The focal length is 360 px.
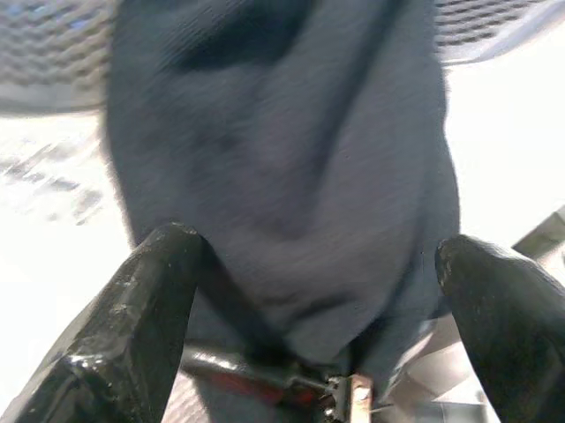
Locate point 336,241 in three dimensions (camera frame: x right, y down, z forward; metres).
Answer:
(0.014, 0.009, 0.104)

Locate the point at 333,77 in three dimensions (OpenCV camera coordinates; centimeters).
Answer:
(1.2, -3.6, 9.8)

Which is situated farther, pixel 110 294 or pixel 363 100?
pixel 363 100

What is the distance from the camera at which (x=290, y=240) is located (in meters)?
0.103

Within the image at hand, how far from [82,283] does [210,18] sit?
4.33 inches

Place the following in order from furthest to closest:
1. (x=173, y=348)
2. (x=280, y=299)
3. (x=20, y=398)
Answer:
(x=280, y=299) > (x=173, y=348) > (x=20, y=398)

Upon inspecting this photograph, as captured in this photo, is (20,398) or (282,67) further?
(282,67)

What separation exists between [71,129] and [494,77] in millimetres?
235

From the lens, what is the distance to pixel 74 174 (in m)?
0.137

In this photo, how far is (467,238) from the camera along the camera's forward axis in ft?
0.308

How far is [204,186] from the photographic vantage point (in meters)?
0.101

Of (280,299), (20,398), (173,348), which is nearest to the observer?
(20,398)

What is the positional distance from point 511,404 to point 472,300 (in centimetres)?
2.2

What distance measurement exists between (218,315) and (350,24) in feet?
0.302

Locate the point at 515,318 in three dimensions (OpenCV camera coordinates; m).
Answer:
(0.044, 0.021, 0.069)

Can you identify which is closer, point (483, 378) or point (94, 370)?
point (94, 370)

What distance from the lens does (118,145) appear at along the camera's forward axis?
108mm

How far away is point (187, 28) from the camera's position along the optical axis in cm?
8.8

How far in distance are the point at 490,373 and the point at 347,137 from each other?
0.221 ft

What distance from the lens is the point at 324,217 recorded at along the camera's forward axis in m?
0.103

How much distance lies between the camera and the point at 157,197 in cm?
10.7

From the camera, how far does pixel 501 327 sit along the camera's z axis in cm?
7.3

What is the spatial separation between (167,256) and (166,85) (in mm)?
45
